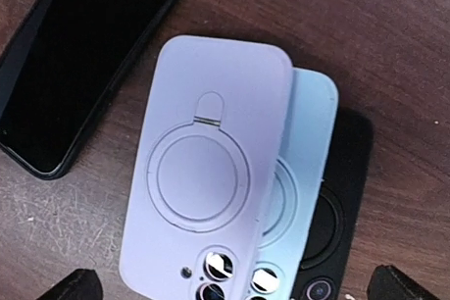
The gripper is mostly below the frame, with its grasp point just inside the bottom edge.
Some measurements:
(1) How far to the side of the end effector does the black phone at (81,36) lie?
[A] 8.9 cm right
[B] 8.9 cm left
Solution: B
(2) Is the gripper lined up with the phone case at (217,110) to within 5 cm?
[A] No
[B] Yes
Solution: B
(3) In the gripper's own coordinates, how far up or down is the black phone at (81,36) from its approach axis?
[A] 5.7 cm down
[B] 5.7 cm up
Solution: B
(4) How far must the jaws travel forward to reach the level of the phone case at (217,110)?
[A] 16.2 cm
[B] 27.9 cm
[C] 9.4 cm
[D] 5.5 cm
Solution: C
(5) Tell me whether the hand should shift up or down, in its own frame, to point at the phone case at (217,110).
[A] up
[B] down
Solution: A
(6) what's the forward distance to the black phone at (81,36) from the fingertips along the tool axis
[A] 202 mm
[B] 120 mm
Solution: B
